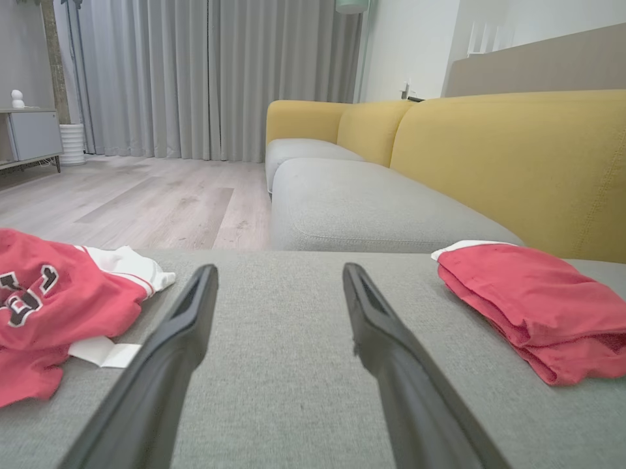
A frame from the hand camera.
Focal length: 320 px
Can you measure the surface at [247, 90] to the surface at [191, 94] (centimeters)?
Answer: 60.9 centimeters
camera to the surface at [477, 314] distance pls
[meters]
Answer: 0.345 meters
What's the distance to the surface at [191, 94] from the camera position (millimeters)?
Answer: 3377 millimeters
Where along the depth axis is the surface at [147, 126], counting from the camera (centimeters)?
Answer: 340.8 centimeters
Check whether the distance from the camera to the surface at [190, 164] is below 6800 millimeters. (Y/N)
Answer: Y
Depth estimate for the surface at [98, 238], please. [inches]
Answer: 52.6 inches
